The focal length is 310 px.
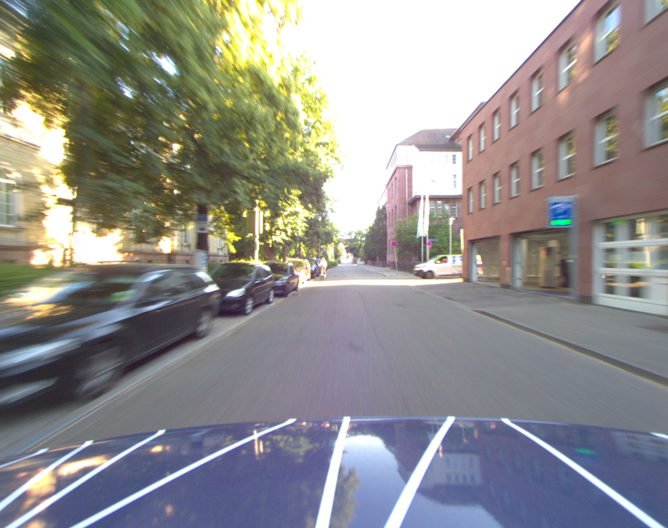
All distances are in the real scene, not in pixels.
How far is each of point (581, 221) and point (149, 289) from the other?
1142 centimetres

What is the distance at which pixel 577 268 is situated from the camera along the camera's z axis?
9.06 metres

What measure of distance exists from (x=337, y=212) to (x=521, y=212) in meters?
20.0

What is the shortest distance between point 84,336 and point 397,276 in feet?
84.9

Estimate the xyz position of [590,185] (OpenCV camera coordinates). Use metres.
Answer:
(7.65, -2.32, 8.82)

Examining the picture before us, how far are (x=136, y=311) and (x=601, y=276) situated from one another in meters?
11.4

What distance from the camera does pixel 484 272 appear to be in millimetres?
18223

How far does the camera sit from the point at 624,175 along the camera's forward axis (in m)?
7.70

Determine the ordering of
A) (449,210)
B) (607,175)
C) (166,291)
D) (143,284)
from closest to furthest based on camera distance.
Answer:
(143,284) < (166,291) < (607,175) < (449,210)

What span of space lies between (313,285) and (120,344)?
16.7 meters

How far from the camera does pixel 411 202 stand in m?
41.7

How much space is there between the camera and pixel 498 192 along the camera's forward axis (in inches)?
576

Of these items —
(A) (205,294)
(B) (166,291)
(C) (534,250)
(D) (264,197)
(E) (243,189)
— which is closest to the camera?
(B) (166,291)

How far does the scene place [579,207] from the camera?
9.04m

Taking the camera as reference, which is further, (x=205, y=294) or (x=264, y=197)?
(x=264, y=197)

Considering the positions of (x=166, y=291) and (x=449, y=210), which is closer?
(x=166, y=291)

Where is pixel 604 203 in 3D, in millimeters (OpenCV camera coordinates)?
(7598, -1692, 8303)

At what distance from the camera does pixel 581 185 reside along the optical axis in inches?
360

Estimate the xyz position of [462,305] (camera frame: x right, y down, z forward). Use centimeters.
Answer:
(462, 148, 1082)

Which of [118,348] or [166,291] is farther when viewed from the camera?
[166,291]

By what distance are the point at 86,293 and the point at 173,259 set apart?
32476mm

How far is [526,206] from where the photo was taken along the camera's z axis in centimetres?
1192

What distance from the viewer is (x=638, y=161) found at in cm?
734
